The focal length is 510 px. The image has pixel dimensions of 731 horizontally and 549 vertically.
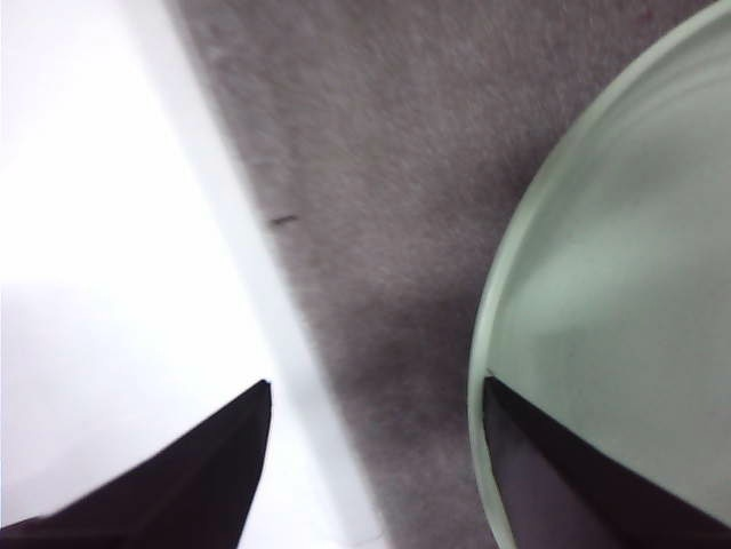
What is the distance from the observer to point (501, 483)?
0.107m

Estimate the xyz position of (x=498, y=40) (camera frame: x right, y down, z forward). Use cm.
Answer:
(4.0, -7.5, 16.7)

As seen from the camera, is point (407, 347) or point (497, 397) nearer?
point (497, 397)

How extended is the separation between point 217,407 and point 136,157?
0.092m

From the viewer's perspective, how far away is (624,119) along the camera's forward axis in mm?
150

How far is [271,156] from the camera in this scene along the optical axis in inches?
6.81

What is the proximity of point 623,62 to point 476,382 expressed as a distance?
11.4 cm

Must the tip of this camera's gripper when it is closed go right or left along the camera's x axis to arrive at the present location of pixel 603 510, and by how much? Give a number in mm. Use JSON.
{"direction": "right", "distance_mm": 30}

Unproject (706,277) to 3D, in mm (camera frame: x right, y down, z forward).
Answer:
(106, 1, 165)

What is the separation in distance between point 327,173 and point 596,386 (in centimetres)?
11.3

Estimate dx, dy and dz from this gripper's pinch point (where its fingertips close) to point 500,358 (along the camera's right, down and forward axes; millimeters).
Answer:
(38, -3, 36)

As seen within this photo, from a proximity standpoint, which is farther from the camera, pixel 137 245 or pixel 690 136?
pixel 137 245

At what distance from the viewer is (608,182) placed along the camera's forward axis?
0.508ft

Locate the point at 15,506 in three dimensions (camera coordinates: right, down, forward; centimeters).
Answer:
(-13.8, 9.0, 19.7)

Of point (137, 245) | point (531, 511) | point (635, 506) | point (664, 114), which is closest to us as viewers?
point (635, 506)

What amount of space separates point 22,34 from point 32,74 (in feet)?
0.041

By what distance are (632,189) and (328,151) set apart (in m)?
0.096

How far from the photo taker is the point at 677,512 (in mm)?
69

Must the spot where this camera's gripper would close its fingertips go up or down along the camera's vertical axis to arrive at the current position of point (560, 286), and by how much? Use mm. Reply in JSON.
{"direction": "up", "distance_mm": 25}

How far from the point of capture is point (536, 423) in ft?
0.314

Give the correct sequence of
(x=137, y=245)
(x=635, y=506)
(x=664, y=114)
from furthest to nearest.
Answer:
(x=137, y=245) → (x=664, y=114) → (x=635, y=506)

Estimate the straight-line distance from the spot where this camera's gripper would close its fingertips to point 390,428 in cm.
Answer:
7.6

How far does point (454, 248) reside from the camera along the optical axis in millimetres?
180

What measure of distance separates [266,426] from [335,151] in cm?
9.4

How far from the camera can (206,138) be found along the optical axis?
0.562ft

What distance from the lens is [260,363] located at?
0.187 m
